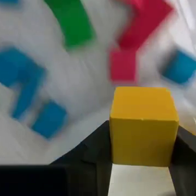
Am I supposed to move up or down in my camera frame to point at the yellow cube at column 142, row 125? Answer in a sentence. Camera frame says up.
